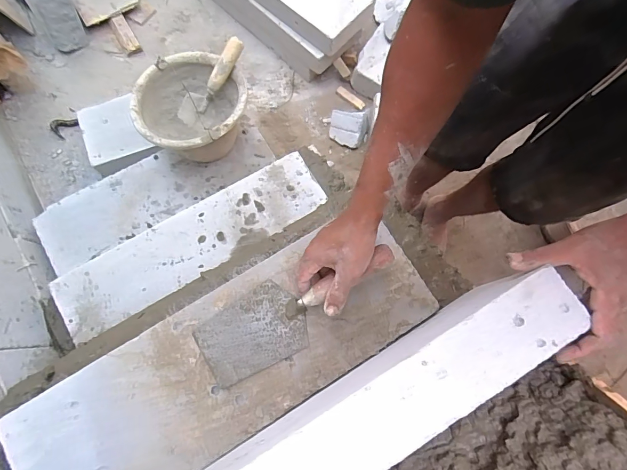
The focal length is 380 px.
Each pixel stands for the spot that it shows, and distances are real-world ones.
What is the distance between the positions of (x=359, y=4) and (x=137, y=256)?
94.6 centimetres

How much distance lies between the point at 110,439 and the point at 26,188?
99.0cm

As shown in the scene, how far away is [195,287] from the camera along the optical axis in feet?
2.123

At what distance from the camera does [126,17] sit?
1.397m

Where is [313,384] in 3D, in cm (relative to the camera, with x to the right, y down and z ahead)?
(0.1, 21.1, 52.7)

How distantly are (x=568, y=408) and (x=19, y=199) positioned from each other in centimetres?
133.9

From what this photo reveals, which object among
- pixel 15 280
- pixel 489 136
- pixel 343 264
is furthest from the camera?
pixel 15 280

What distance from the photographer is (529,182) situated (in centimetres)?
71.0

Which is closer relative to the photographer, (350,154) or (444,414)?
(444,414)

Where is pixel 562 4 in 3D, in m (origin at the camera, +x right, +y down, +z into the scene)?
(0.299, -0.276, 0.452)

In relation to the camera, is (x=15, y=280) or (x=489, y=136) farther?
(x=15, y=280)

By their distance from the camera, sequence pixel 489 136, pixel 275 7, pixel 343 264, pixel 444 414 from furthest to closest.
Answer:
1. pixel 275 7
2. pixel 489 136
3. pixel 343 264
4. pixel 444 414

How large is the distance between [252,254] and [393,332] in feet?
0.893

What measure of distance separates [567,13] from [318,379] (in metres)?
0.560

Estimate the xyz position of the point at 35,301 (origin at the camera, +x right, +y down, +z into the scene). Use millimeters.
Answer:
(-635, 153, 873)

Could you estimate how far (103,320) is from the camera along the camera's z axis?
2.634 ft

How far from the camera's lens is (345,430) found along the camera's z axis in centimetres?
36.7

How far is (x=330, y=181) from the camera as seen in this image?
97.0 cm

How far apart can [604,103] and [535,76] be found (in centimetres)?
9.7

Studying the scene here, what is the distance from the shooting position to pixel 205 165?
1032 millimetres

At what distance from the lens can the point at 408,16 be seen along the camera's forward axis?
1.172ft

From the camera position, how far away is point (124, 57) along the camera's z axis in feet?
4.495

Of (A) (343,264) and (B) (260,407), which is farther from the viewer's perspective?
(B) (260,407)
